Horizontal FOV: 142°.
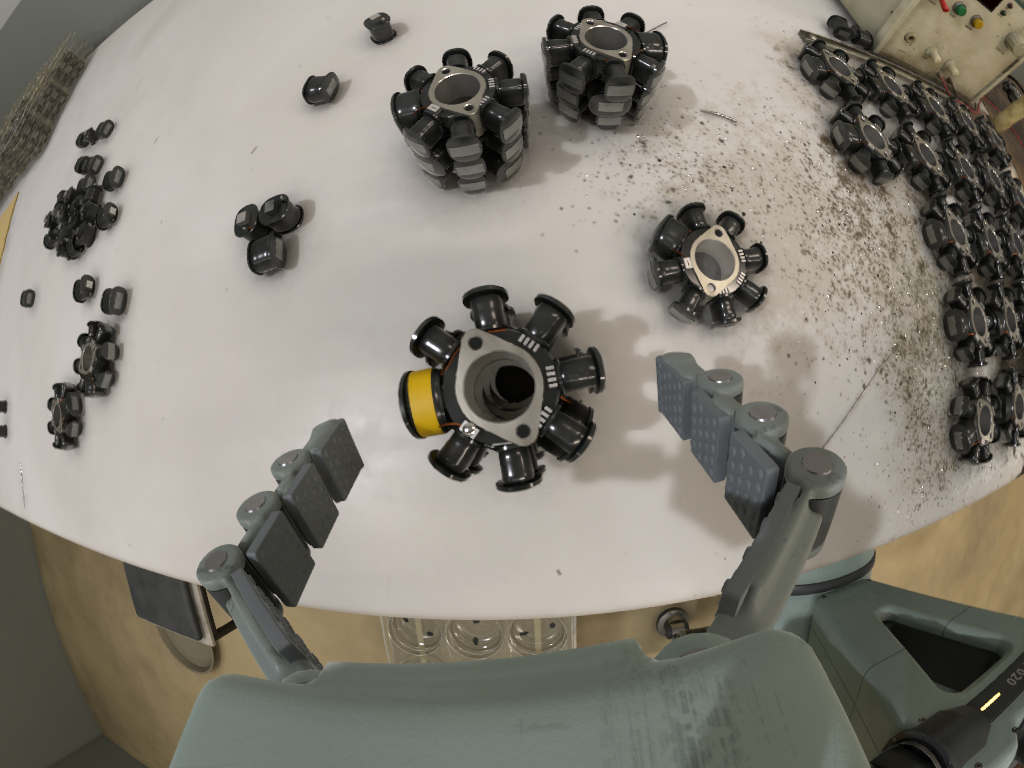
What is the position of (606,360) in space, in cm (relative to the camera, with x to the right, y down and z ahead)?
(6.2, -1.5, 26.7)

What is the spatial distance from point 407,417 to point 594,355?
82mm

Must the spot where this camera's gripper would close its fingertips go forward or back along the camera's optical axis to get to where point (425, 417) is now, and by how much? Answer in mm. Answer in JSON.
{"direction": "forward", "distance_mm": 20}

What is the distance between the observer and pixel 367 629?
1.019 m

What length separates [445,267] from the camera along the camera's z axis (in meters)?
0.280

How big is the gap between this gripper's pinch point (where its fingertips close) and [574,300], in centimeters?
14.7

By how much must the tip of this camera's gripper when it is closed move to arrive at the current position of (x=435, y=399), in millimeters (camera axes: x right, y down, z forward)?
(-27, -5, 20)

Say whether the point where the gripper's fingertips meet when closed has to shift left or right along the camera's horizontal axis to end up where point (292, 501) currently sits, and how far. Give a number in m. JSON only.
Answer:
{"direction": "left", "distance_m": 0.060}

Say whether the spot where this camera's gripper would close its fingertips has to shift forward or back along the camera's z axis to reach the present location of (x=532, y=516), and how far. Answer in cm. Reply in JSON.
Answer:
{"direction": "forward", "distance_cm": 11.4}

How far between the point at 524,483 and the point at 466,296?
0.268 feet

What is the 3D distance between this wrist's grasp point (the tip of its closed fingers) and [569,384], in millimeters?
35

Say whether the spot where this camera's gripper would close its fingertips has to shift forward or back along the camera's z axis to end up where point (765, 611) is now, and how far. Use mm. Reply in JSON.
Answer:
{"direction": "back", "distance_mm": 97}

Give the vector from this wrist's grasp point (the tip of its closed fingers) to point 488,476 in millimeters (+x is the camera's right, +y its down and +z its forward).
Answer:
(-11, 50, 118)

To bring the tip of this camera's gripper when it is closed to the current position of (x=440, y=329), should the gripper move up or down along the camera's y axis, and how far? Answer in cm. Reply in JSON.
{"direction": "up", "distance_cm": 3.5}

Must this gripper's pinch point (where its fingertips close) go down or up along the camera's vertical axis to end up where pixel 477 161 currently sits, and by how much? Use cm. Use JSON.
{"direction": "up", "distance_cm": 15.2}

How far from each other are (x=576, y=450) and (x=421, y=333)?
0.266 feet

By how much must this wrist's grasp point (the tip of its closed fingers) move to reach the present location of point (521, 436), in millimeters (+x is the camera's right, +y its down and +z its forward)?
(8, 10, 18)

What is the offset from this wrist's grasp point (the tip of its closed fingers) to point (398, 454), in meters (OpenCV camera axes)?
(-0.074, 0.037, 0.125)

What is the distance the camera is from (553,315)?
169mm

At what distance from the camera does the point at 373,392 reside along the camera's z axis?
27.8 centimetres
